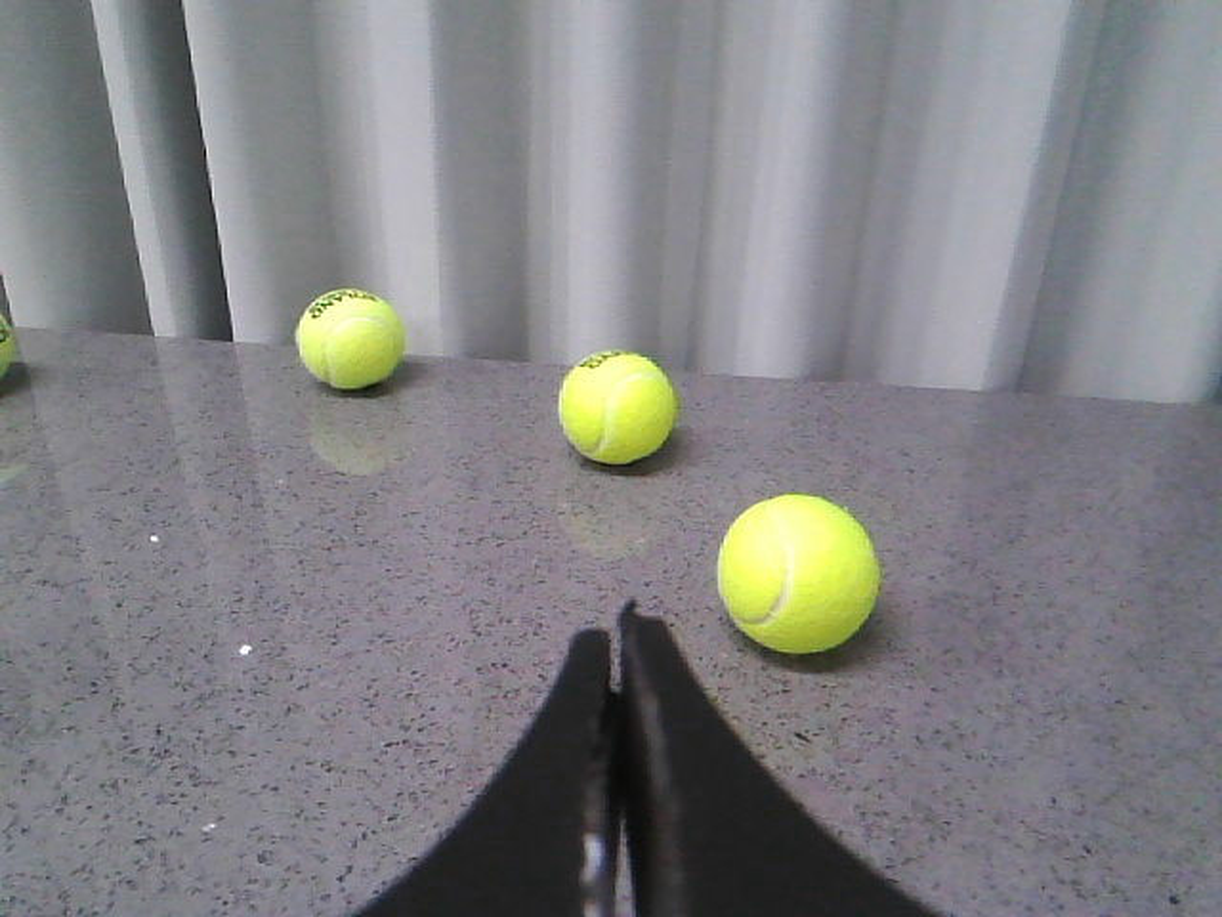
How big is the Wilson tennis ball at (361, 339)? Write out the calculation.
Real size ≈ 6.8 cm
Edges: (296, 339), (403, 339)
Size in pixels = 403 − 296 = 107 px
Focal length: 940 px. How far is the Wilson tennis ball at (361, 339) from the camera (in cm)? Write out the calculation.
Distance = focal length × real size ÷ size in pixels = 940 × 6.8 ÷ 107 = 59.7 cm
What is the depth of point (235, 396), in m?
0.633
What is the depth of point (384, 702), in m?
0.370
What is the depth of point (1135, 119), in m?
0.622
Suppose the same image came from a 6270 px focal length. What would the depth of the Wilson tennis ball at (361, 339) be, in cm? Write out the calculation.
Distance = focal length × real size ÷ size in pixels = 6270 × 6.8 ÷ 107 = 398.5 cm
